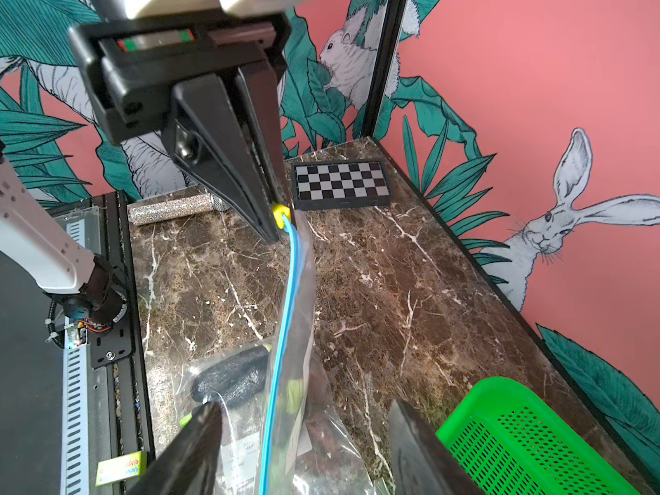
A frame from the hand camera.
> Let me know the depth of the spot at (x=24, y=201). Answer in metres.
0.299 metres
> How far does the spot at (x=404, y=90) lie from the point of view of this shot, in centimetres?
73.7 centimetres
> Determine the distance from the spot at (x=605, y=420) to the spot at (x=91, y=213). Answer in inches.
44.7 inches
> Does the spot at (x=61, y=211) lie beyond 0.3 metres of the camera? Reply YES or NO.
YES
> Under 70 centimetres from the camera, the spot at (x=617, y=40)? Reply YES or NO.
YES
